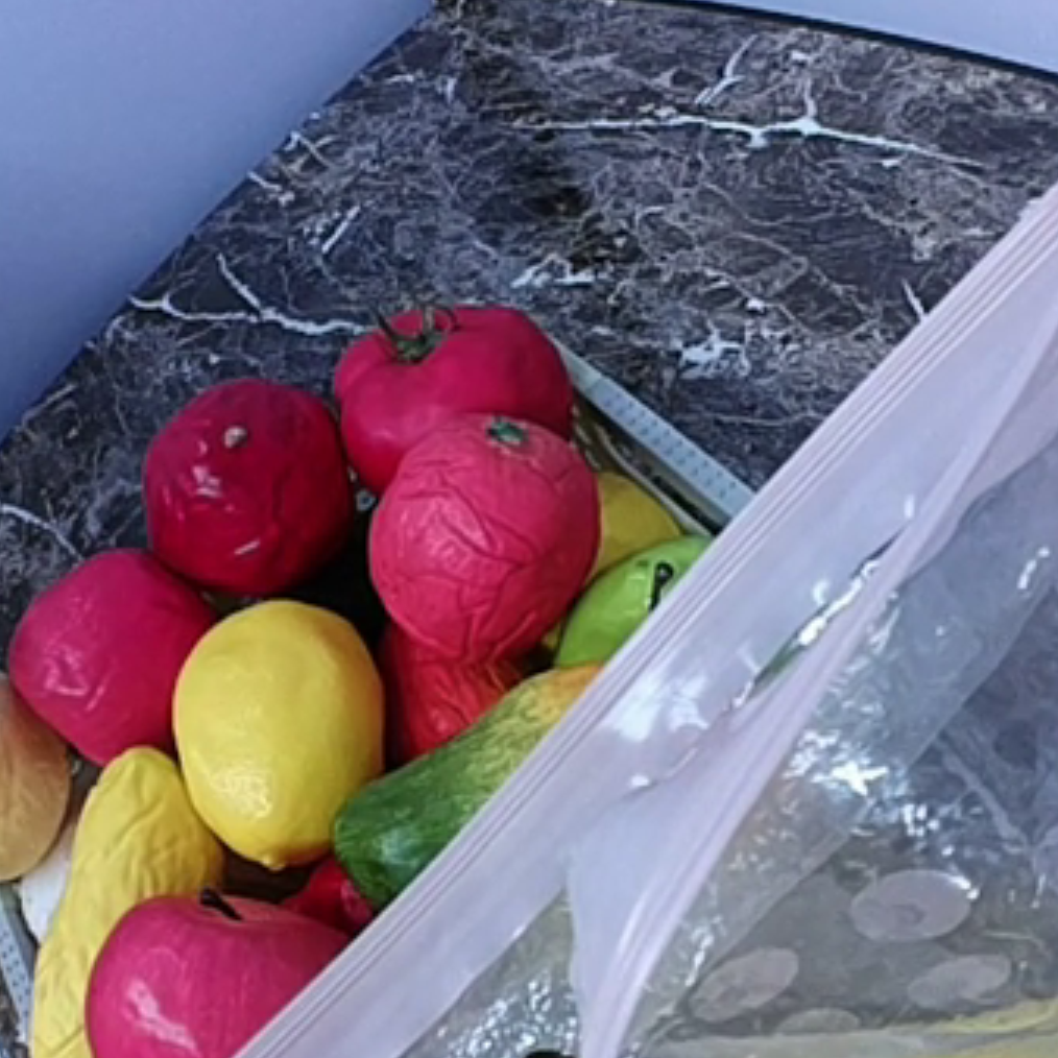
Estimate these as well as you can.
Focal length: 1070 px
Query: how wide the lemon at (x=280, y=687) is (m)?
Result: Around 0.060 metres
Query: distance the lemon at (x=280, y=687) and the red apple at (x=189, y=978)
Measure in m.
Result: Around 0.091 metres
